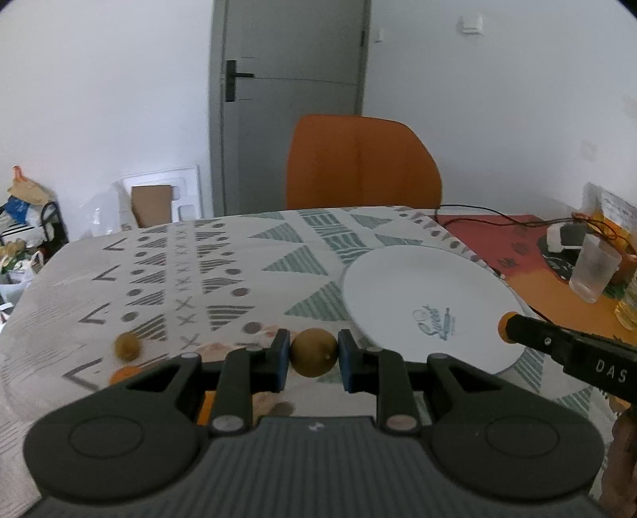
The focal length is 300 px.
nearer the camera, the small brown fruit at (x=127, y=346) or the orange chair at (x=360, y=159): the small brown fruit
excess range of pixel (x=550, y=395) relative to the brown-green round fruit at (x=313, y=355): 0.088 metres
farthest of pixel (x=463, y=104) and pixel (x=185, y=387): pixel (x=463, y=104)
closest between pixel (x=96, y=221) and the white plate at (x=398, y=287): the white plate at (x=398, y=287)
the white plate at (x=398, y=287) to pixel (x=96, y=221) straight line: 1.581 metres
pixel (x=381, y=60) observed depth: 1.326 metres
